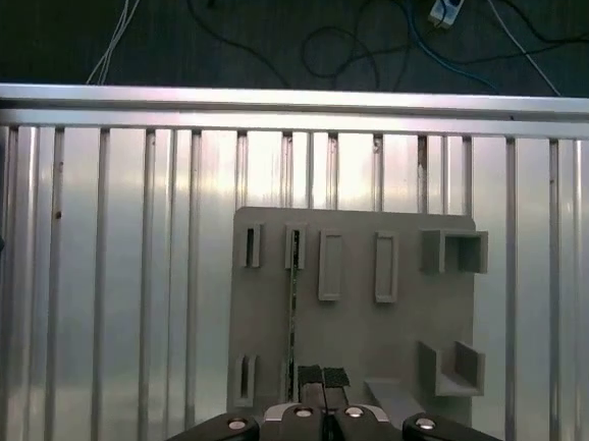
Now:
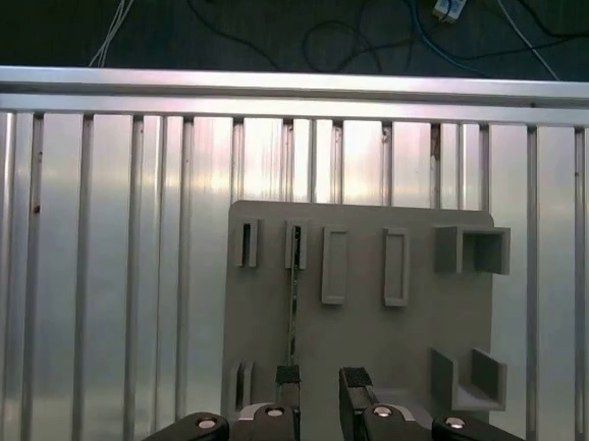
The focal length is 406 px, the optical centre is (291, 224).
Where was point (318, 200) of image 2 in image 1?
[315, 206]
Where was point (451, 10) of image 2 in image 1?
[446, 16]
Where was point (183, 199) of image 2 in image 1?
[192, 205]
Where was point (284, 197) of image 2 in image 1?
[284, 203]
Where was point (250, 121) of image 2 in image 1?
[253, 134]
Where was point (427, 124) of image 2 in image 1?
[414, 136]
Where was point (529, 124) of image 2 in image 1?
[508, 136]
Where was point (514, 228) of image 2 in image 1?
[493, 231]
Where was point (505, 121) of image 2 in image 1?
[486, 133]
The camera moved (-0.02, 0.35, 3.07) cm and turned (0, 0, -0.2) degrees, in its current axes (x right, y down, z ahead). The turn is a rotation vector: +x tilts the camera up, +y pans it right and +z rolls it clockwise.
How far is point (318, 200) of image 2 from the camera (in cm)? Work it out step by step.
Same point in image 1: (315, 206)
Lens distortion: small
Corrected for the turn = (315, 206) rotated by (0, 0, 0.2) degrees = (315, 206)
Parallax in y = 206 − 200 = 6 px, too small to triangulate
Estimated depth ≈ 31.8 cm
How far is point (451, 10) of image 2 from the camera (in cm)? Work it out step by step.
Same point in image 1: (446, 16)
Lens distortion: small
Corrected for the turn = (446, 16) rotated by (0, 0, 0.2) degrees = (447, 17)
Parallax in y = 17 − 10 = 7 px, too small to triangulate
Estimated depth ≈ 115.9 cm
